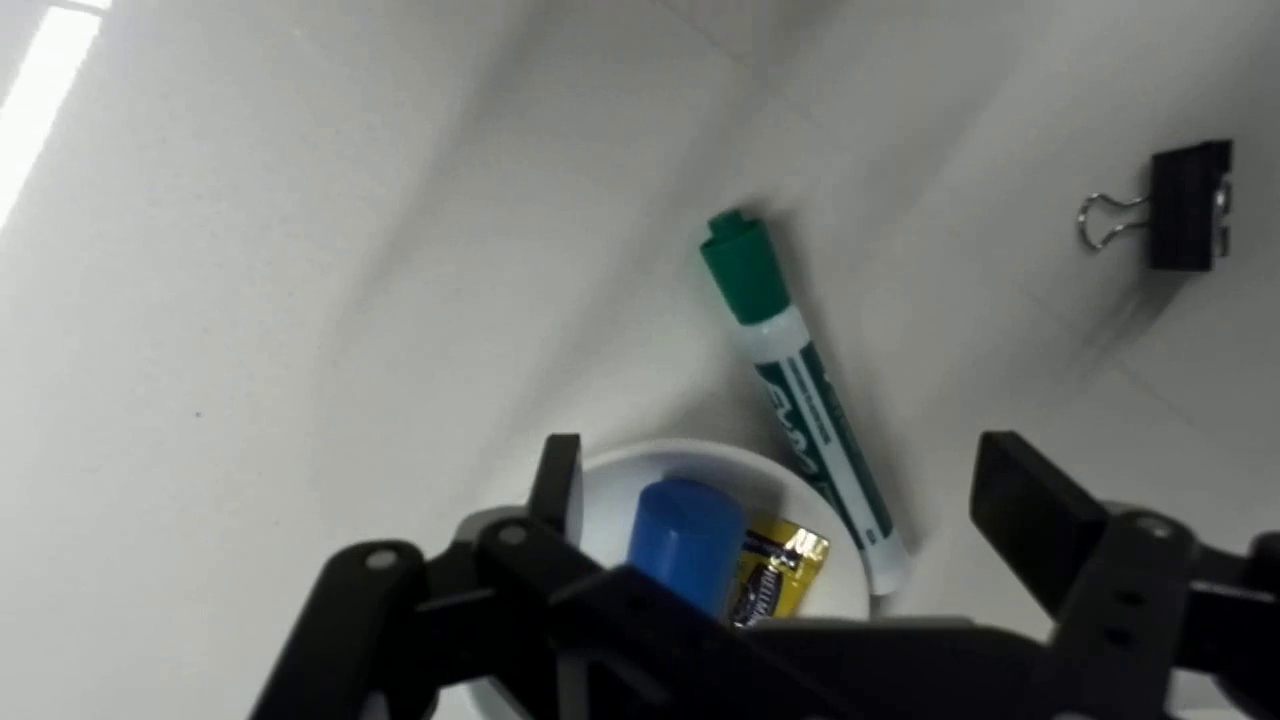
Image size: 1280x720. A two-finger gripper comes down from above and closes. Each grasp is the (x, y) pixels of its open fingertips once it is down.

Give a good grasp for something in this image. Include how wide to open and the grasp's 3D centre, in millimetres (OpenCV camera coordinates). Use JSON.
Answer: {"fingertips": [[1120, 207], [1252, 200]], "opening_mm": 39, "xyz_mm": [150, -44, 203]}

